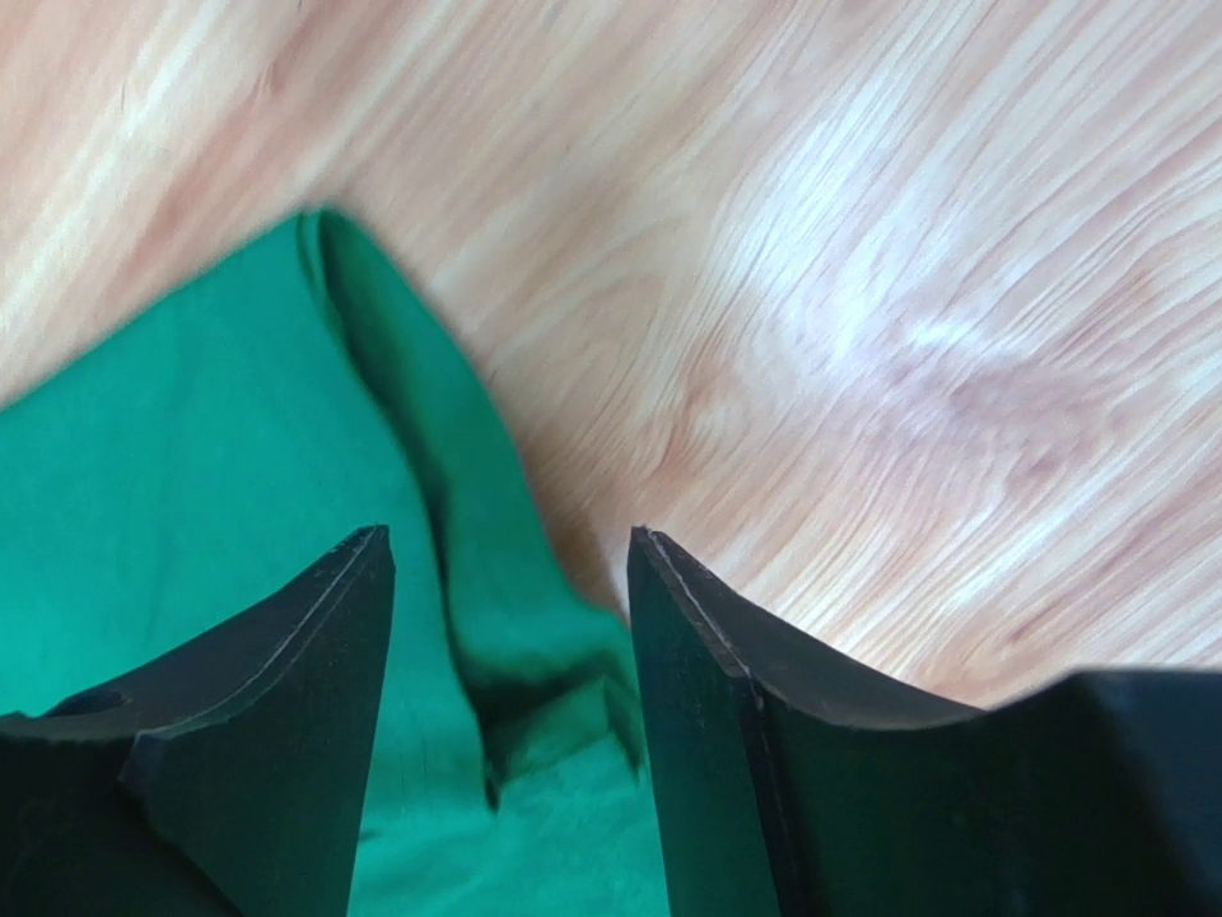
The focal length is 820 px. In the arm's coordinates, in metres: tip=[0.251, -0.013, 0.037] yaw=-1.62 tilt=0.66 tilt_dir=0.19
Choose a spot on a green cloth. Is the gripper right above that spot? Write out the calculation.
Green cloth: pixel (274, 418)
Going straight down, the gripper lands at: (528, 511)
Offset right in the picture ~ -0.054 m
Offset up in the picture ~ 0.019 m
Picture right, in the arm's axes = (cos(yaw), sin(yaw)) = (cos(-1.62), sin(-1.62)) = (-0.049, -0.999)
Picture up, in the arm's axes = (-sin(yaw), cos(yaw)) = (0.999, -0.049)
Move = offset right * picture right + offset up * picture up = -0.054 * (-0.049, -0.999) + 0.019 * (0.999, -0.049) = (0.022, 0.053) m
Goal = tip + move = (0.251, -0.013) + (0.022, 0.053) = (0.273, 0.040) m
Length of the move = sqrt(0.022**2 + 0.053**2) = 0.057 m
Lined up (within 0.02 m)? 0.057 >= 0.02, so no
